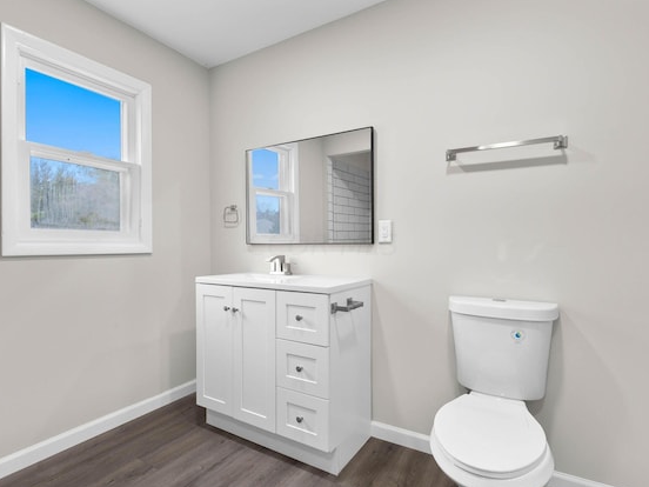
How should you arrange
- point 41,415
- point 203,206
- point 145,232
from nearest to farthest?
point 41,415 < point 145,232 < point 203,206

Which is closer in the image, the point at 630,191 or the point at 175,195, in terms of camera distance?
the point at 630,191

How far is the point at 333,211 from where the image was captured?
2.13 m

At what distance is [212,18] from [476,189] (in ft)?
5.99

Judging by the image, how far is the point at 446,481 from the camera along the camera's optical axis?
1.62m

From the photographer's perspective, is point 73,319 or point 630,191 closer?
point 630,191

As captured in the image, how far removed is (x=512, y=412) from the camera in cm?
138

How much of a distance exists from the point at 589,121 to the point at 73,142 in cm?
260

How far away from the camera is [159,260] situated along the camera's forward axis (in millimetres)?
2377

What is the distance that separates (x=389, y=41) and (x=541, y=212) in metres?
1.21

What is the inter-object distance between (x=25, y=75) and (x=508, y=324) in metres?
2.61

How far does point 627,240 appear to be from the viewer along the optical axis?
1.43m

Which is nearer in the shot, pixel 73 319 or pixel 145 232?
pixel 73 319

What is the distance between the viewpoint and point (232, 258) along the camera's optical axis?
8.67 ft

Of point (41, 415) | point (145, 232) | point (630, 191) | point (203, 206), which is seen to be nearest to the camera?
point (630, 191)

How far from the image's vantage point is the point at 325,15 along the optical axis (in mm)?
2084

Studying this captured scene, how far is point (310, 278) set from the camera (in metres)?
2.13

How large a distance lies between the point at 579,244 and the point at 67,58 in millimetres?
2697

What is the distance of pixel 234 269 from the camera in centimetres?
263

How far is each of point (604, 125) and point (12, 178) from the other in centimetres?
268

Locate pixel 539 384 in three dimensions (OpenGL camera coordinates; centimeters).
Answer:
(90, -59, -148)

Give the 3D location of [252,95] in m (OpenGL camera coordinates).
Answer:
(-0.52, 1.05, -2.50)

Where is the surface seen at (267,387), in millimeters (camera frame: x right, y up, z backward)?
(-297, -750, -1826)
